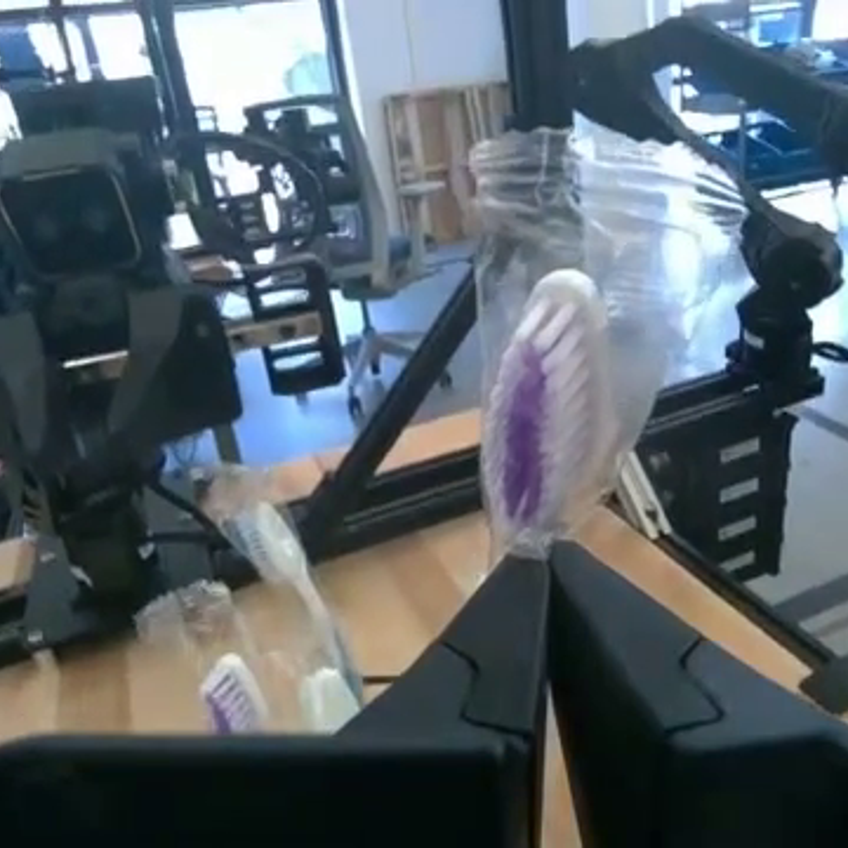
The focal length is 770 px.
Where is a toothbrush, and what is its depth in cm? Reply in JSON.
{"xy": [547, 425], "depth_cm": 10.0}
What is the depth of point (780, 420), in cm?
71.8
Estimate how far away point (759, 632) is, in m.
0.46
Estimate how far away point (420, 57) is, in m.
4.43
